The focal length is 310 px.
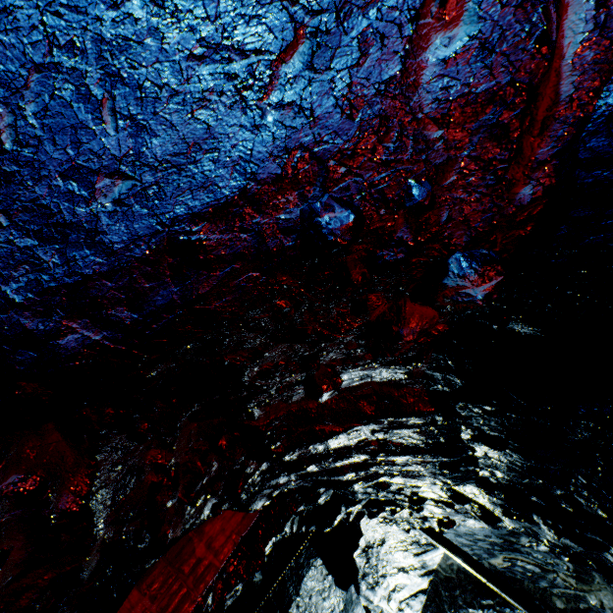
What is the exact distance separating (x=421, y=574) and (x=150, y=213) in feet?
31.5

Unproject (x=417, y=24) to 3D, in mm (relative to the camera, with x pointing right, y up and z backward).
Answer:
(329, 828, -923)

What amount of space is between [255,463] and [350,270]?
2.48m

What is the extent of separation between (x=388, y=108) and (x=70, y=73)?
1.03m

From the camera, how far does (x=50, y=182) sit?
110cm

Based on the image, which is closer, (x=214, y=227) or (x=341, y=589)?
(x=214, y=227)

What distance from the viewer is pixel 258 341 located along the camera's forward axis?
1611 millimetres

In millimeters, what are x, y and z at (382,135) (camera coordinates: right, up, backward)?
(242, 540, -991)

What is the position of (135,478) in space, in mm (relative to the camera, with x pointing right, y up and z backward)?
(-1242, -1254, -2287)

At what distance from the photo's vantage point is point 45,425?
5.78 ft

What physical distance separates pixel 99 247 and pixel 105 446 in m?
1.48

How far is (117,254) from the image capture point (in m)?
1.11

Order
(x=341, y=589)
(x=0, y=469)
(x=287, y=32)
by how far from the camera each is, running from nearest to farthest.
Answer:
1. (x=287, y=32)
2. (x=0, y=469)
3. (x=341, y=589)

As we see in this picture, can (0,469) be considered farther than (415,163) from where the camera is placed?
Yes

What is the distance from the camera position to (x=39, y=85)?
104 centimetres

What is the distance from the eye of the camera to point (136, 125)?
104cm

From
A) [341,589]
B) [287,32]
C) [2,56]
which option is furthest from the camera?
[341,589]

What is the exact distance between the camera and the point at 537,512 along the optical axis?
2.96 meters

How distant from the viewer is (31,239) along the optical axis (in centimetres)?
115

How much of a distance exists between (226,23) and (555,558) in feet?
36.3

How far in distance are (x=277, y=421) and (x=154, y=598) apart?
2311mm

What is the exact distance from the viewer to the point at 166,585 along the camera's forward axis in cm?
314

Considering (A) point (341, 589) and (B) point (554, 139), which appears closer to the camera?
(B) point (554, 139)
